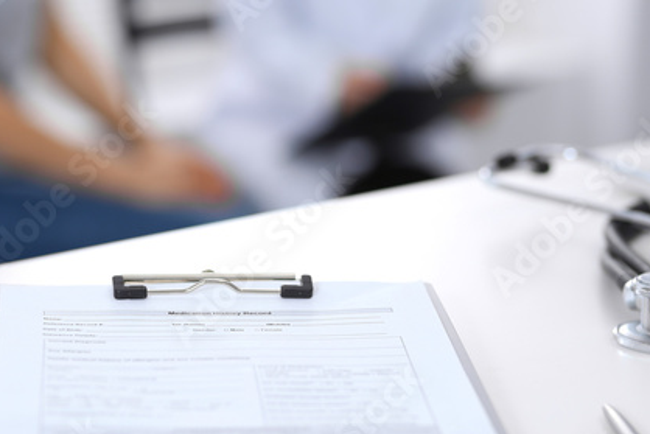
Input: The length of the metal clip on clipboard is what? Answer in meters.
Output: 0.101
